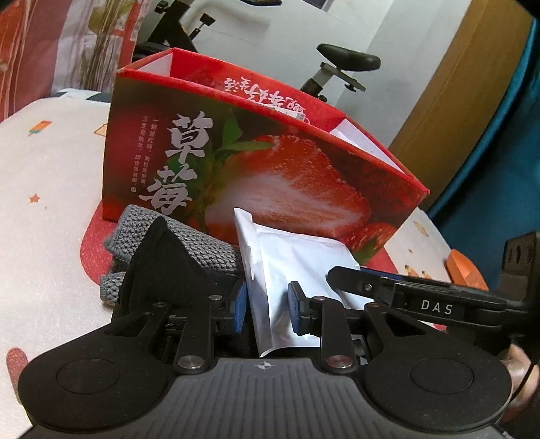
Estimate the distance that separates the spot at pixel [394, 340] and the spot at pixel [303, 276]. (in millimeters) It comes to 110 mm.
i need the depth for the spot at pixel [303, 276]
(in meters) The spot at pixel [303, 276] sits about 0.171 m away.
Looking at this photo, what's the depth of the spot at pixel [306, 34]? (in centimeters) 87.9 cm.
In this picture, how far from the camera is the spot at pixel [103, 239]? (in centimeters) 17.1 cm.
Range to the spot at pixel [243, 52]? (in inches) Estimated at 35.8 in.
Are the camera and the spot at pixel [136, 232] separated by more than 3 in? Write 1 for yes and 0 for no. 1
